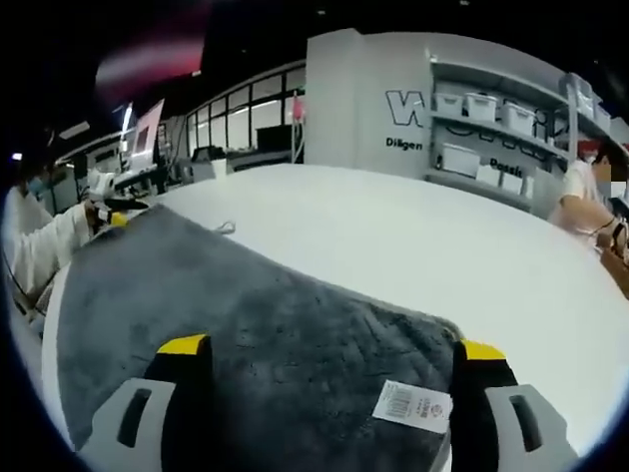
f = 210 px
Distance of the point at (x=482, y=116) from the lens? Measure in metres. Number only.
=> 1.129
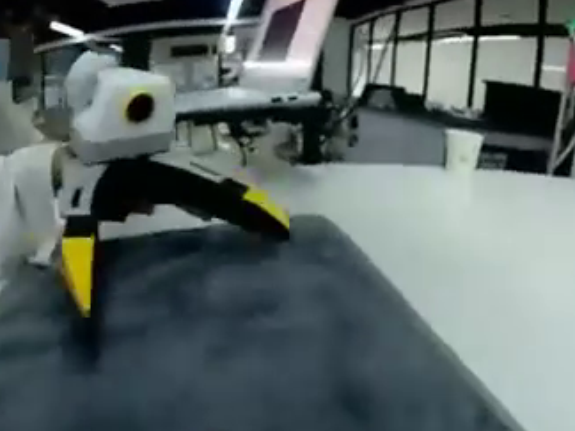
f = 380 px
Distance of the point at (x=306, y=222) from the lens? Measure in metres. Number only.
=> 0.389
